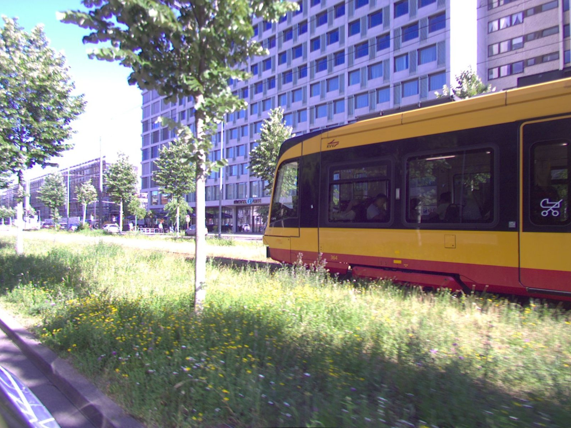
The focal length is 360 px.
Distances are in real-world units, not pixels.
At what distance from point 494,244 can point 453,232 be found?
60cm

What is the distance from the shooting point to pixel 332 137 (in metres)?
7.42

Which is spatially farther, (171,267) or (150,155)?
(150,155)

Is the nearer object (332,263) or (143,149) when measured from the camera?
(332,263)

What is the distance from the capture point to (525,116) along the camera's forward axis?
4.99 m

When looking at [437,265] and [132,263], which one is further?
[132,263]

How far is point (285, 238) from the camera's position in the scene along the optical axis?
815 centimetres

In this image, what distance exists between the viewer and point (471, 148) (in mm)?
5438

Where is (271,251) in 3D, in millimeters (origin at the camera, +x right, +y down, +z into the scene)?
(-332, 886, 8545)

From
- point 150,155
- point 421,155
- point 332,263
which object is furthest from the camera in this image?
point 150,155

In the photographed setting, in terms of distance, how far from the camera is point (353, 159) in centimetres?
697

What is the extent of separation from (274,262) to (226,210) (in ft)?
171

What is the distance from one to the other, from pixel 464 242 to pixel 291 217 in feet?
11.9

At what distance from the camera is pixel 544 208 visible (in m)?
4.77

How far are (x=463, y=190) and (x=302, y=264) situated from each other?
3577mm

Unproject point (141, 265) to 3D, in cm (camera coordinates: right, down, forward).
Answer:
(-375, 130, 946)

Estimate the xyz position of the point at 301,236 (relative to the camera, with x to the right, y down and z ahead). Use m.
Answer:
(0.36, 0.48, 7.82)

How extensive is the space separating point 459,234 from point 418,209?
84 centimetres

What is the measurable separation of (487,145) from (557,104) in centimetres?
99

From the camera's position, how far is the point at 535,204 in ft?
16.0

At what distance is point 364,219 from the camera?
6.84m

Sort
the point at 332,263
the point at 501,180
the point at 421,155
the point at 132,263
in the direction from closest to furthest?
the point at 501,180
the point at 421,155
the point at 332,263
the point at 132,263

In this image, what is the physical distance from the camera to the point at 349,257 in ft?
22.9
